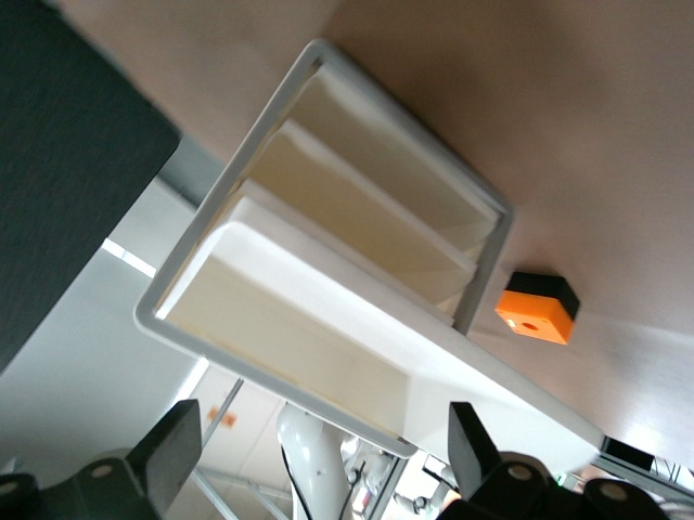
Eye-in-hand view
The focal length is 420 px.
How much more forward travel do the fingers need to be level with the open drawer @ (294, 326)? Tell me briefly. Roughly 0.198 m.
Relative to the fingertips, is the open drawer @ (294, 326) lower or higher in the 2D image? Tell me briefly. In the 2D image, the open drawer @ (294, 326) appears higher than the fingertips.
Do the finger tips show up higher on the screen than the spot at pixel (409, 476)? Yes.
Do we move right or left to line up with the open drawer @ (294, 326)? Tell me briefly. I'm going with left.
